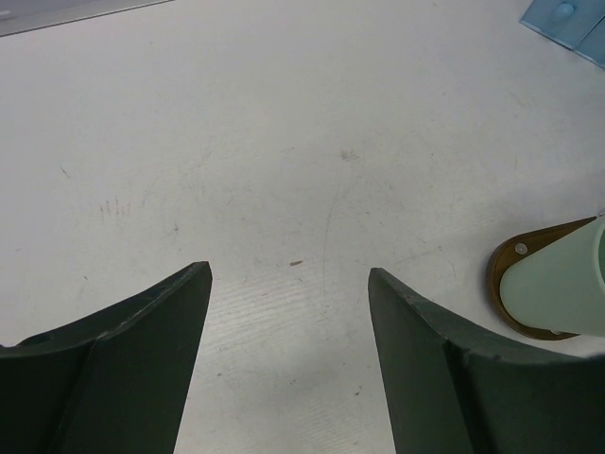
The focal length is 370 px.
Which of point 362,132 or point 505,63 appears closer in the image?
point 362,132

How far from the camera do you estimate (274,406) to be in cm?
32.9

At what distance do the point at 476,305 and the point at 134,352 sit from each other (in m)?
0.349

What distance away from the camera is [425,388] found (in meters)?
0.081

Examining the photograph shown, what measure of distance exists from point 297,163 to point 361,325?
177 mm

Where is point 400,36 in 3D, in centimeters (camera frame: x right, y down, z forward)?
(12.0, -23.5, 44.5)

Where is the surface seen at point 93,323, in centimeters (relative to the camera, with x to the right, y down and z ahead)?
(-4.8, 2.1, 8.4)

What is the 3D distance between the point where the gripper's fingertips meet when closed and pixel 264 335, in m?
0.213

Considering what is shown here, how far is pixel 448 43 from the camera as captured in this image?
44.4cm

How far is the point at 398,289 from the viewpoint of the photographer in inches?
4.43

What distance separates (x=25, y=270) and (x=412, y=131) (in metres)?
0.419

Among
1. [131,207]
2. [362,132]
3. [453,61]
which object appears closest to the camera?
[131,207]

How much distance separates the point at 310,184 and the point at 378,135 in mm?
96

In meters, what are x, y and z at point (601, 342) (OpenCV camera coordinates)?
(0.290, 0.107, 0.354)

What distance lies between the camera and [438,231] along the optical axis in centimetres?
37.9

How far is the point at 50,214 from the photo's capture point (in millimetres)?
368

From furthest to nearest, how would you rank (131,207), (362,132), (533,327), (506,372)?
(362,132), (131,207), (533,327), (506,372)

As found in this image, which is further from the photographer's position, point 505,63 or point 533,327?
point 505,63

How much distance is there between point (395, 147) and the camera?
40.3cm

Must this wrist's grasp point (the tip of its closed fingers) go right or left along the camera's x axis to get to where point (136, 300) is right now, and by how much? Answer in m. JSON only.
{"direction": "left", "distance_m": 0.040}

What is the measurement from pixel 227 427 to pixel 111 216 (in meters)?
0.230

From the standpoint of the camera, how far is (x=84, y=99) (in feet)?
1.326

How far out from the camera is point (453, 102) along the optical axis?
422 mm

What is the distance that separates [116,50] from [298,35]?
0.211m

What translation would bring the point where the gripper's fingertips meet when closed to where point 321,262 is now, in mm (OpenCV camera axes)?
(26, 13, 216)

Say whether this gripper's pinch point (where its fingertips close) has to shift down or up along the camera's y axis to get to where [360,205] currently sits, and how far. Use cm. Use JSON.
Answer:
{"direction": "up", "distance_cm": 4.3}
